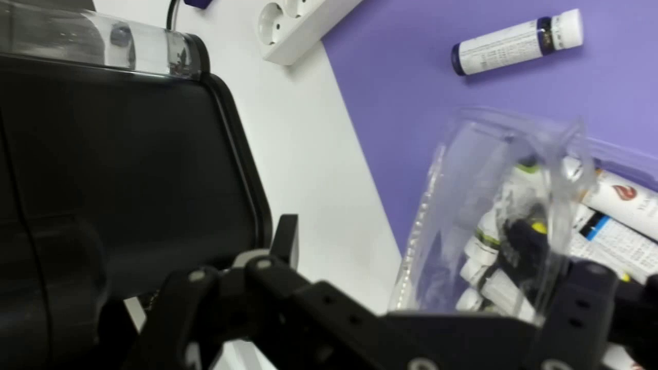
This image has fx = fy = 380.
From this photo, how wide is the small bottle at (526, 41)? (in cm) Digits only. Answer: 2.3
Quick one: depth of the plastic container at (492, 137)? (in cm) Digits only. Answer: 27.9
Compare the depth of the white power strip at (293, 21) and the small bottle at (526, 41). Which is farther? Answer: white power strip
